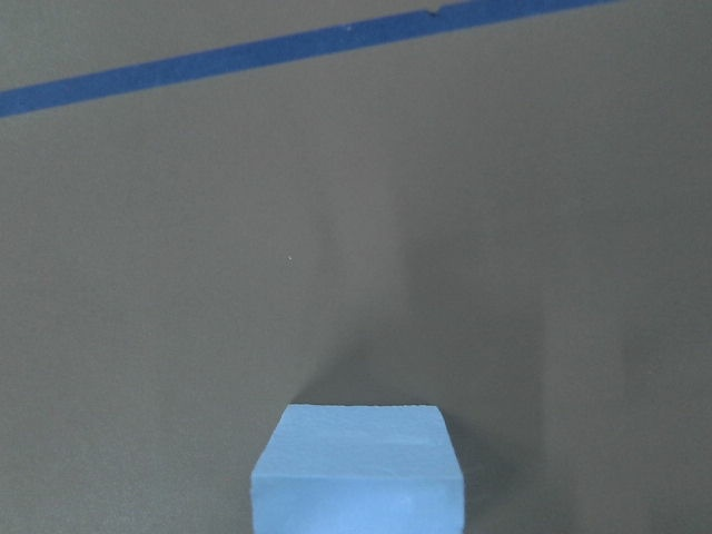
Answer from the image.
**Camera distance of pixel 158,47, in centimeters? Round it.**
Roughly 19 centimeters.

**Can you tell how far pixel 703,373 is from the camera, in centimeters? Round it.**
Pixel 703,373 sits about 19 centimeters away.

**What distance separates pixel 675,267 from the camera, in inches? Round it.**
Around 7 inches.

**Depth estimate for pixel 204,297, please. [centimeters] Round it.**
Roughly 20 centimeters from the viewpoint.

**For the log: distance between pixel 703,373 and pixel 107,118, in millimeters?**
About 244 millimeters apart.

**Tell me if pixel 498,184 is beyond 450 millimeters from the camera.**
Nope

